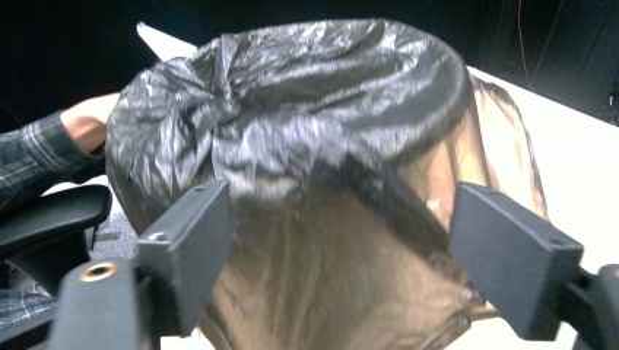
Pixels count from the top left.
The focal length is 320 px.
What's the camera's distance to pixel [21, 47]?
100.9 cm
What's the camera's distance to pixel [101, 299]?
5.2 cm
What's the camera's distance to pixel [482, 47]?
152.9 cm
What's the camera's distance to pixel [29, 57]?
103.2 cm
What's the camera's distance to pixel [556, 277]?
6.5 cm
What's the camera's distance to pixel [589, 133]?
41.7 cm
